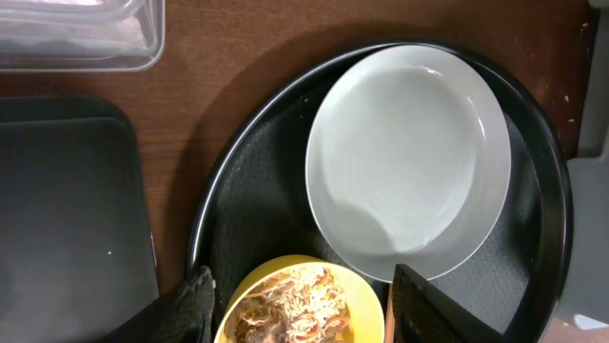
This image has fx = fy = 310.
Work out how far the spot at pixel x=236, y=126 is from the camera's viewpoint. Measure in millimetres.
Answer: Approximately 230 millimetres
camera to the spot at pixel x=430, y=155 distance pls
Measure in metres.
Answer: Approximately 0.272 metres
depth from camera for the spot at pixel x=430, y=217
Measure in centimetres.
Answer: Approximately 27.7 centimetres
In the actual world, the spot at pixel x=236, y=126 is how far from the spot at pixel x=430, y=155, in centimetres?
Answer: Approximately 16.8 centimetres
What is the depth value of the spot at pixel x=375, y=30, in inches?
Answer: Approximately 10.0 inches
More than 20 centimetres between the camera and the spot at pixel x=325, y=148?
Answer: Yes
